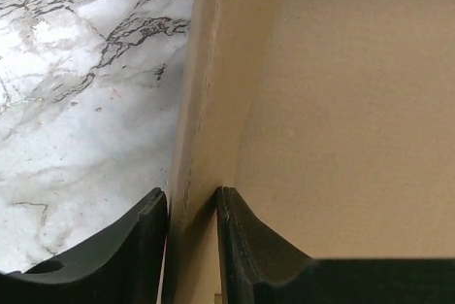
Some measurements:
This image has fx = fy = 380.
- Determine if the end effector, advanced 6.5 cm along its pointing direction, would still be short of the cardboard at <349, 86>. Reply YES or NO.
- NO
- Q: lateral offset of the cardboard at <349, 86> from the end effector's fingertips. (Unit: cm)
- I'd say 6.7 cm to the right.
